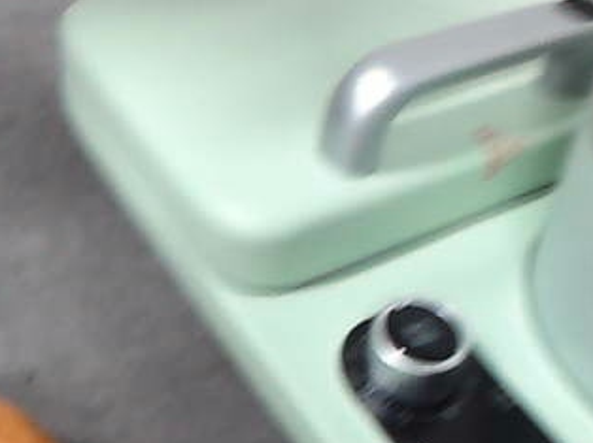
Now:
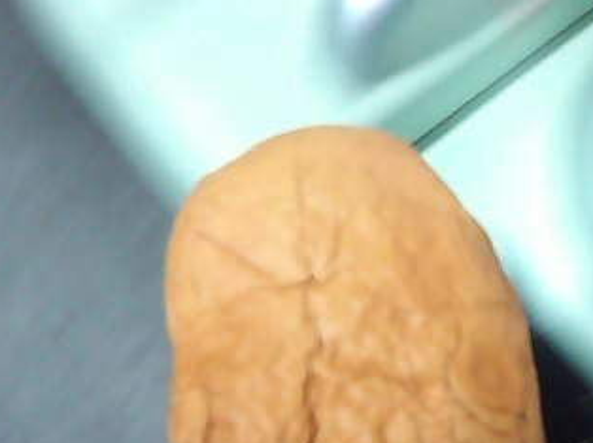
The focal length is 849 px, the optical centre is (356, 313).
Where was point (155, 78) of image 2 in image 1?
[182, 135]
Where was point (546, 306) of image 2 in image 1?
[515, 384]
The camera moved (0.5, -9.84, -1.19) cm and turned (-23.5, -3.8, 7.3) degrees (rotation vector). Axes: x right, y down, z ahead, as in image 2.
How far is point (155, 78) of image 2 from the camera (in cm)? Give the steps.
Same point in image 1: (182, 135)
Lens distortion: small
Without the rotation = (182, 135) rotated by (23.5, 3.8, -7.3) degrees = (163, -255)
Shift in y = -255 - 78 = -333 px
Pixels from centre = -255 - 313 = -568 px
Depth = (focal length * move down - pixels from centre * move ahead) / shift = (849 * (-9.84) - (-568) * (-1.19)) / (-333) = (-8354.16 - 675.92) / (-333) = -9030.08 / (-333) = 27.1 cm
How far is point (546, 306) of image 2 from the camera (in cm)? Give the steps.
Same point in image 1: (515, 384)
Lens distortion: small
Without the rotation = (515, 384) rotated by (23.5, 3.8, -7.3) degrees = (571, -3)
Shift in y = -3 - 306 = -309 px
Pixels from centre = -3 - 313 = -316 px
Depth = (focal length * move down - pixels from centre * move ahead) / shift = (849 * (-9.84) - (-316) * (-1.19)) / (-309) = (-8354.16 - 376.04) / (-309) = -8730.2 / (-309) = 28.3 cm
